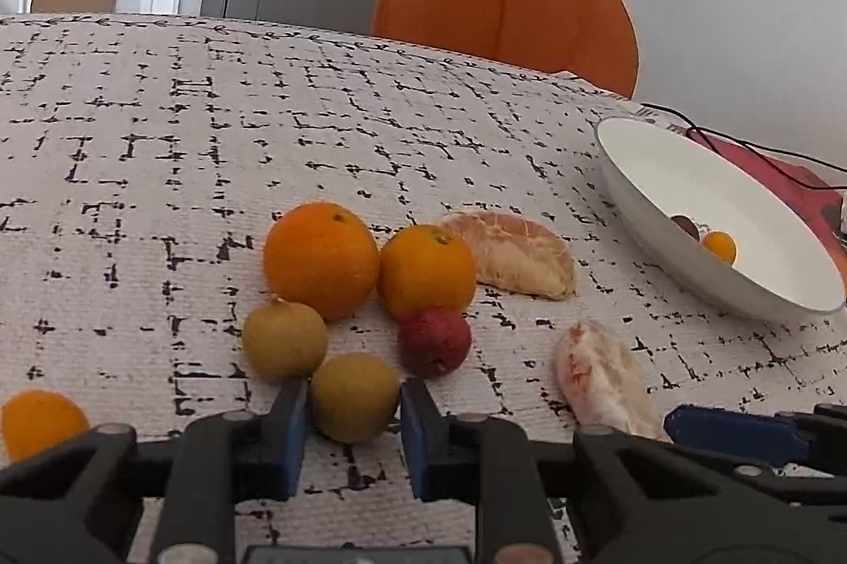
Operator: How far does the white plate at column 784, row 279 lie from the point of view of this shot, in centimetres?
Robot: That's 32.1 centimetres.
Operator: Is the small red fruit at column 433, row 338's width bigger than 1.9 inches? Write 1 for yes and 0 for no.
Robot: 0
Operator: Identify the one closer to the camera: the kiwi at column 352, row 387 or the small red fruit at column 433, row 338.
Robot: The kiwi is closer.
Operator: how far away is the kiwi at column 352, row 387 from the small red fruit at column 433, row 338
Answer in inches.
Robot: Roughly 1.9 inches in a straight line.
